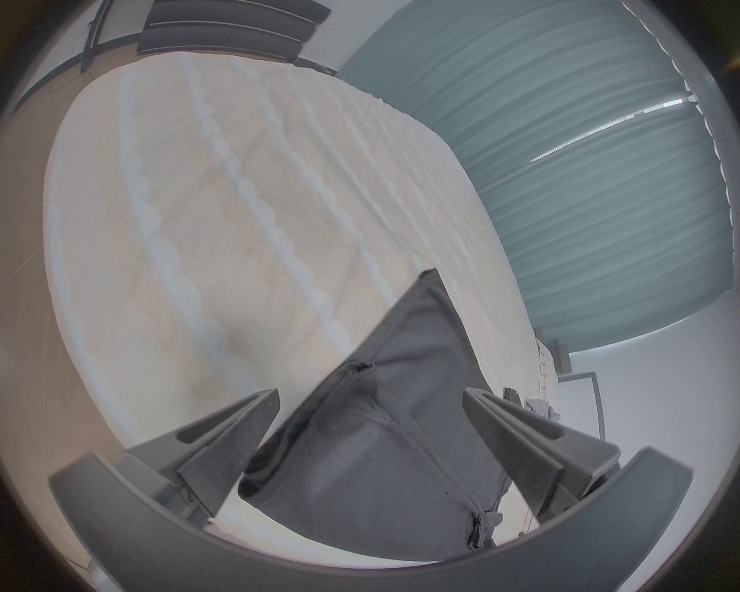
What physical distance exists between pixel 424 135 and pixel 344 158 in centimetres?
63.9

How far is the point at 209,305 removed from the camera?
0.337 feet

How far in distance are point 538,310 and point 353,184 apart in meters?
1.90

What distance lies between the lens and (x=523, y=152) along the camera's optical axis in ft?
3.10

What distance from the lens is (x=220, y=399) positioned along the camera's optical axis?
0.307 feet

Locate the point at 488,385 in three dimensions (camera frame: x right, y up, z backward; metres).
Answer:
(0.237, -0.175, -0.341)

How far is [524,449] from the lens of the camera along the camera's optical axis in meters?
0.04

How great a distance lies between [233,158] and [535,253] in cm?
175.9

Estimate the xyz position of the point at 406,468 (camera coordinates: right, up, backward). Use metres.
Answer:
(0.036, -0.164, -0.155)

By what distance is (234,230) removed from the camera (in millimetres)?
122

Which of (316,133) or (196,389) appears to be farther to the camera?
(316,133)

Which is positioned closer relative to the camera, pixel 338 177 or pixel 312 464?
pixel 312 464

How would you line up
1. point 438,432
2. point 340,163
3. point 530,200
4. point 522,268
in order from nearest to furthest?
point 438,432 < point 340,163 < point 530,200 < point 522,268

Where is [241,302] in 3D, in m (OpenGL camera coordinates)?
(-0.082, -0.004, -0.117)

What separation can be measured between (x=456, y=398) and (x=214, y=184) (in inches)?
13.79

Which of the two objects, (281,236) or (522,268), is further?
(522,268)

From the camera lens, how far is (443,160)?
676mm

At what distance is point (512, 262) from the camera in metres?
1.35

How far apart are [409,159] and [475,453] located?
58.8 cm

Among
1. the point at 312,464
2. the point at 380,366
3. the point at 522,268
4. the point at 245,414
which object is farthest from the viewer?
the point at 522,268

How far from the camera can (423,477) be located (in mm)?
165

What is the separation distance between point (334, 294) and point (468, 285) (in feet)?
1.07

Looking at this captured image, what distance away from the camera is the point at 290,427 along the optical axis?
11.1 centimetres
